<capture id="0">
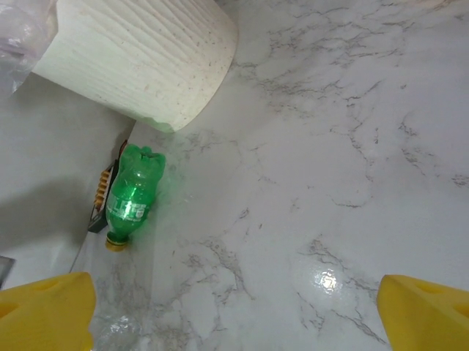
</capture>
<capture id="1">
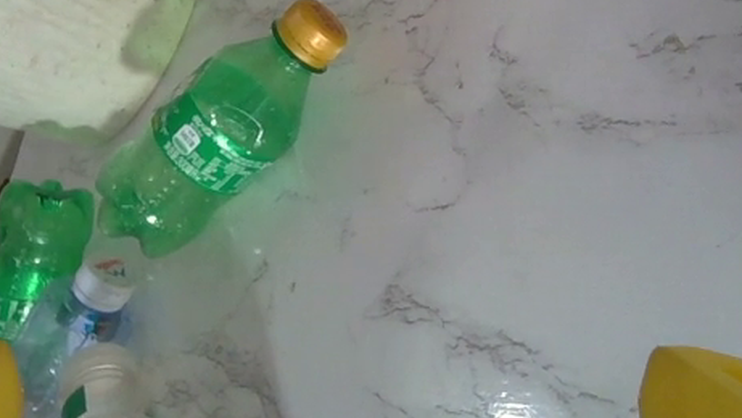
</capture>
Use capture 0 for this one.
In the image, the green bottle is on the left.
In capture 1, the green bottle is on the left.
